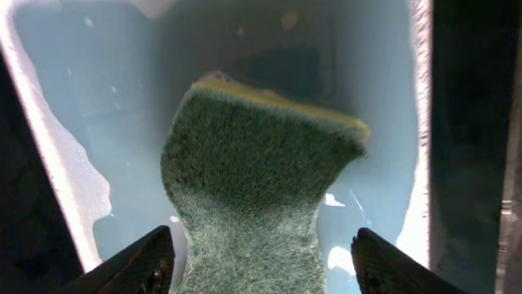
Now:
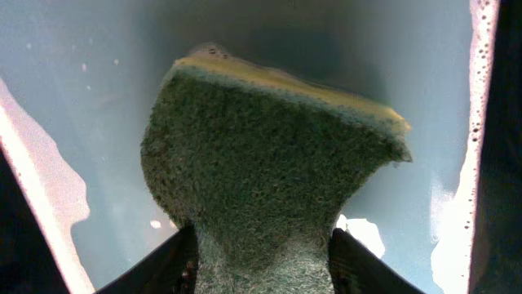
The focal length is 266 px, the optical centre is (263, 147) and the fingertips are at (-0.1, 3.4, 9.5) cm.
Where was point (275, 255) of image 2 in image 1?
[270, 237]
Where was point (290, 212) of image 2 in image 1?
[281, 200]
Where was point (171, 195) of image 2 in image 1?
[182, 191]
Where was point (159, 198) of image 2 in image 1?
[171, 194]
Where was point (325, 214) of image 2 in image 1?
[309, 202]
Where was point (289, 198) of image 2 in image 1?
[280, 188]
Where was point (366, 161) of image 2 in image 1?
[338, 159]
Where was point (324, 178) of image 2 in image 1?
[306, 173]
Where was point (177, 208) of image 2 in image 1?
[185, 203]
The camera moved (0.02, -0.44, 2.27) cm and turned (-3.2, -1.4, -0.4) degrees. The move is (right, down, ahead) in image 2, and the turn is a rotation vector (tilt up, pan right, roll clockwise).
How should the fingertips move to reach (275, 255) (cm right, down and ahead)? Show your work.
Match in image 1: (270, 237)
Lens distortion: small
Corrected for the turn = (270, 237) rotated by (3.2, 1.4, 0.4) degrees = (276, 221)
Parallax in y = 221 − 255 = -34 px
Pixels from centre = 221 − 147 = 74 px
Depth = (focal length × move down − pixels from centre × move ahead) ÷ parallax = (266 × (-0.44) − 74 × 2.27) ÷ (-34) = (-117.04 − 167.98) ÷ (-34) = -285.02 ÷ (-34) = 8.4 cm
Right of the camera = (x − centre x) × depth ÷ focal length = (275 − 263) × 8.4 ÷ 266 = 0.4 cm
Down from the camera = (y − centre y) × depth ÷ focal length = (255 − 147) × 8.4 ÷ 266 = 3.4 cm
From the fingertips = (right, down, depth) − fingertips = (0.4, 3.4, 8.4) − (-0.1, 3.4, 9.5) = (0.5, 0.0, -1.1) cm
Between the fingers? yes
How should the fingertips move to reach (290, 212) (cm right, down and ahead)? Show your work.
Match in image 1: (281, 200)
Lens distortion: small
Corrected for the turn = (281, 200) rotated by (3.2, 1.4, 0.4) degrees = (287, 185)
Parallax in y = 185 − 212 = -27 px
Pixels from centre = 185 − 147 = 38 px
Depth = (focal length × move down − pixels from centre × move ahead) ÷ parallax = (266 × (-0.44) − 38 × 2.27) ÷ (-27) = (-117.04 − 86.26) ÷ (-27) = -203.3 ÷ (-27) = 7.5 cm
Right of the camera = (x − centre x) × depth ÷ focal length = (290 − 263) × 7.5 ÷ 266 = 0.8 cm
Down from the camera = (y − centre y) × depth ÷ focal length = (212 − 147) × 7.5 ÷ 266 = 1.8 cm
From the fingertips = (right, down, depth) − fingertips = (0.8, 1.8, 7.5) − (-0.1, 3.4, 9.5) = (0.9, -1.6, -2.0) cm
Between the fingers? no
